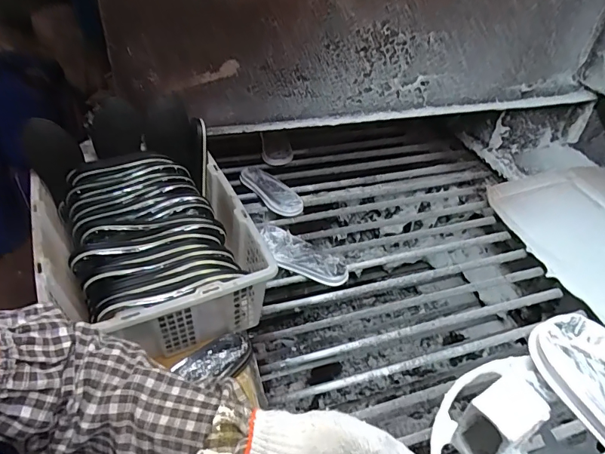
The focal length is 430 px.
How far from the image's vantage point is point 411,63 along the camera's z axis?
1140 mm

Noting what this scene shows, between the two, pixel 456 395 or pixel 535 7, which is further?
pixel 535 7

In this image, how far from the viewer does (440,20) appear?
1.099 m

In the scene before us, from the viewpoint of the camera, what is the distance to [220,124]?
3.508 ft

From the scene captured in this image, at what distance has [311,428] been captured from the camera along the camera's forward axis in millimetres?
341

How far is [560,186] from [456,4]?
58.6 cm

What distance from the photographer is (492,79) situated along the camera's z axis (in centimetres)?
122.4

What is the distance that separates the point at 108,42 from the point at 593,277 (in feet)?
3.786

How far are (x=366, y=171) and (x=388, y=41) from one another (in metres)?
0.426

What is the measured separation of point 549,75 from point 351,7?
681mm

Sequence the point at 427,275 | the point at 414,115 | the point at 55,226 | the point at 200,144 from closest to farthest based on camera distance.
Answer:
the point at 55,226 < the point at 200,144 < the point at 427,275 < the point at 414,115

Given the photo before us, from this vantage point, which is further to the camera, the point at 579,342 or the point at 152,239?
the point at 152,239

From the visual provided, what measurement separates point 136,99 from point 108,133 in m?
0.113

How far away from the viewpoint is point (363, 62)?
3.571ft

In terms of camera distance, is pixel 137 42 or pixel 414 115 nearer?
pixel 137 42

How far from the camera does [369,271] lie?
148.3 centimetres

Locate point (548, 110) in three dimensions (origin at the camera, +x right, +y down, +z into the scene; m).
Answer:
(0.767, -0.364, 1.395)

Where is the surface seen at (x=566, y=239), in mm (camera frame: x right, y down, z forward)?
(655, 32, 1101)

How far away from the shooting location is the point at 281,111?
1096mm

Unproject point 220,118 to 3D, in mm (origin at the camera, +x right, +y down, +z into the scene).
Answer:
(-200, -263, 1055)

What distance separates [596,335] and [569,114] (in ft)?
4.236

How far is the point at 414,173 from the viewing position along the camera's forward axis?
4.623 ft

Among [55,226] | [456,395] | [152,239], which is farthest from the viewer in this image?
[55,226]
